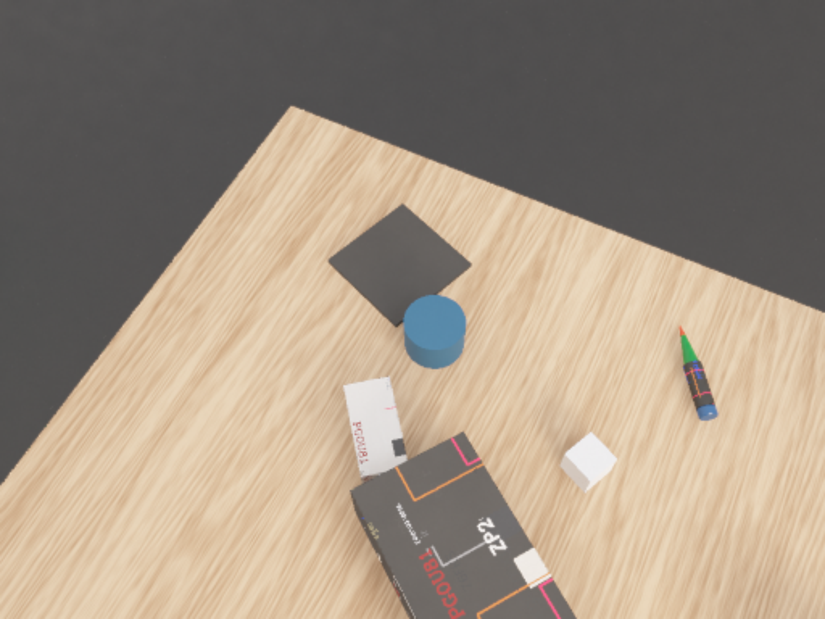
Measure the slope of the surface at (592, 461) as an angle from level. 0 deg.
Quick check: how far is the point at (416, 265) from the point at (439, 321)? 8.8 centimetres.
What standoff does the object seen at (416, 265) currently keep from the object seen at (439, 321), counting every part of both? 0.7 centimetres.
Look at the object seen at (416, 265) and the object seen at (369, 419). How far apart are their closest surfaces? 6.0 centimetres.
